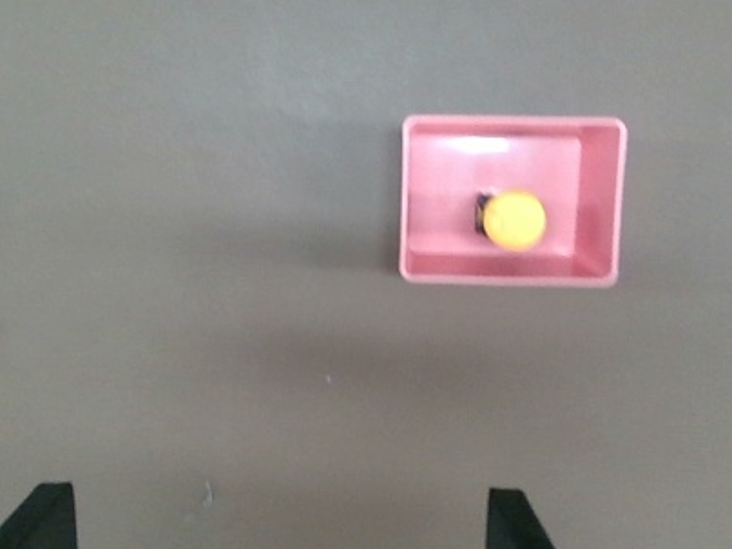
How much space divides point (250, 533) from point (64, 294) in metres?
0.25

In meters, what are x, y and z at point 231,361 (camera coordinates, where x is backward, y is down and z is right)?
(-0.556, 0.069, -0.108)

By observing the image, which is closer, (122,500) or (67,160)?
(67,160)

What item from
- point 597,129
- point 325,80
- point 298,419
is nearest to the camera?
point 597,129

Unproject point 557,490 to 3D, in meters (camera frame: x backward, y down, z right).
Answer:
(-0.573, 0.172, 0.152)

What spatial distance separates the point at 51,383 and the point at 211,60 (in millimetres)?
288

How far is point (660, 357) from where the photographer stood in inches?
21.88

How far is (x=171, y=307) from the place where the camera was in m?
0.55

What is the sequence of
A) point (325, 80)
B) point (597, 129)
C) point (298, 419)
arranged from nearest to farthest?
point (597, 129), point (325, 80), point (298, 419)

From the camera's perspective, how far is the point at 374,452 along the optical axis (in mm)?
568

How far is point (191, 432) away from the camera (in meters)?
0.56

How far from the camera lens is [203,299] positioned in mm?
548

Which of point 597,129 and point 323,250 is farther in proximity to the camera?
point 323,250

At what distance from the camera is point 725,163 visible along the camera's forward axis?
53.2 centimetres

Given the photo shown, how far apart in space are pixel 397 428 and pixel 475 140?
0.766 ft

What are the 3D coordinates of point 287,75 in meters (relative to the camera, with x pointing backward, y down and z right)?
(-0.520, -0.150, -0.060)

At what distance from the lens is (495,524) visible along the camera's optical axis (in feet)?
0.46

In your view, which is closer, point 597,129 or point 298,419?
point 597,129

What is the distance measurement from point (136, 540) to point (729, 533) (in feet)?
1.58

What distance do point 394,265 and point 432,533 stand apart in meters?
0.22

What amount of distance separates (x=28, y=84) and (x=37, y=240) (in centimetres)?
12.1

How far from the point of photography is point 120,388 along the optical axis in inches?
22.02

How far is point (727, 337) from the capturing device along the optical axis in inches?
21.79
